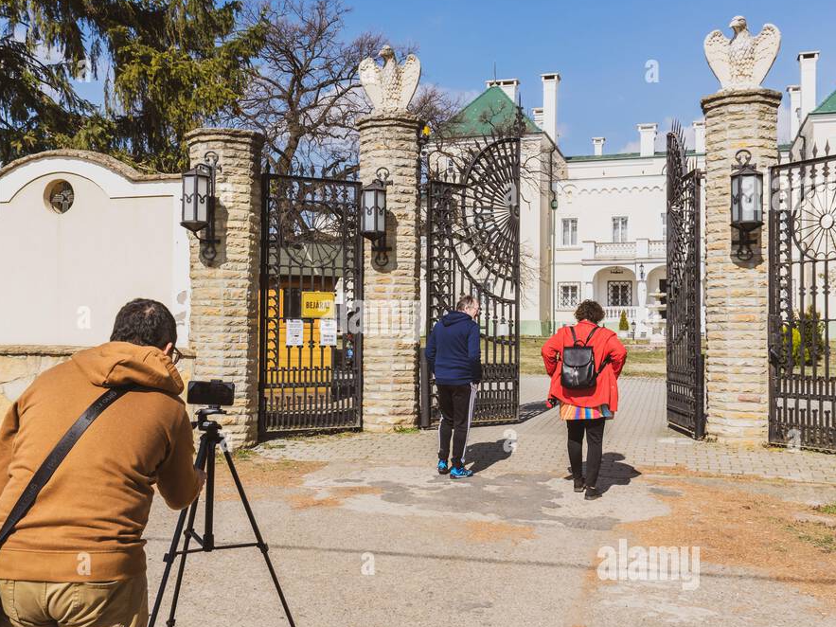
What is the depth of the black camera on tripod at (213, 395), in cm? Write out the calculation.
Opposite edges: (186, 392), (234, 393)
Actual size ≈ 21.2 cm
Size in pixels = √((234 − 186)² + (393 − 392)²) = 48 px
Focal length ≈ 840 px
Distance from the camera = focal length × actual size / size in pixels = 840 × 21.2 / 48 = 371.0 cm
